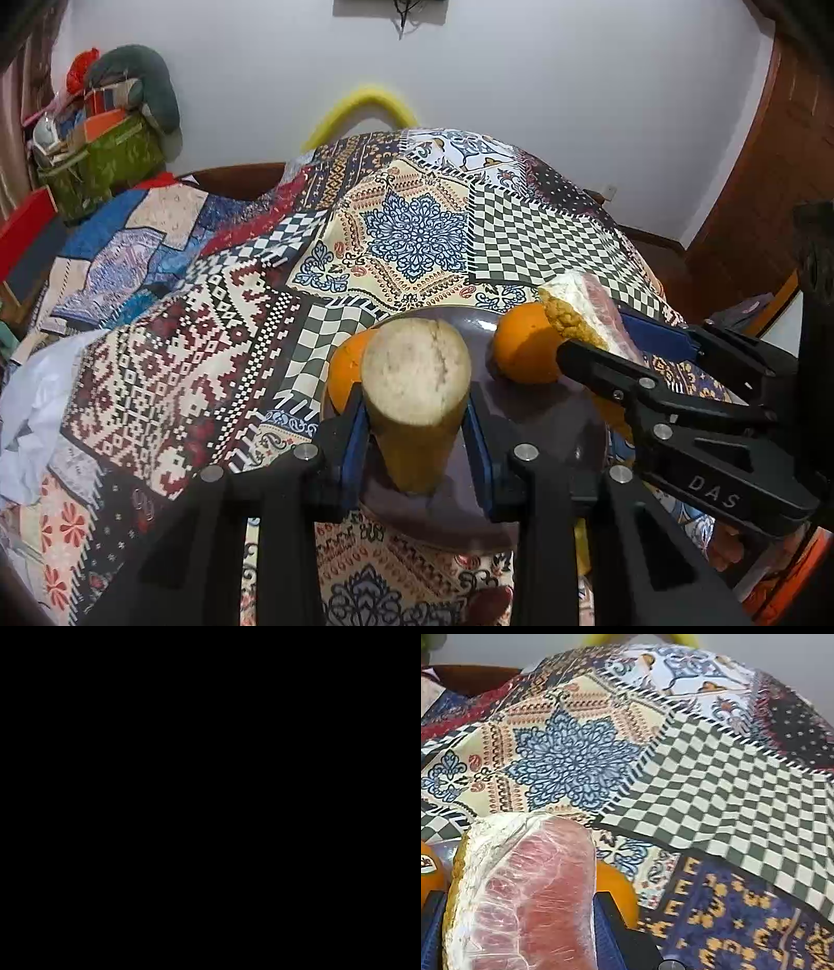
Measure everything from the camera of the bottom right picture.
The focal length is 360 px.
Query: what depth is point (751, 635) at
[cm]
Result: 112.0 centimeters
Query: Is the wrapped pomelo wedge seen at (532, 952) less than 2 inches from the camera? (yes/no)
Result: no
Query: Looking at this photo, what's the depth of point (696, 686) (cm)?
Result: 42.5 centimeters
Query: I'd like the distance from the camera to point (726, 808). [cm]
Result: 31.2 centimeters
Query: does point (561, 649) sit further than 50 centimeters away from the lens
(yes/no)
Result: yes
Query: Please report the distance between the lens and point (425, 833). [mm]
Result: 237 millimeters
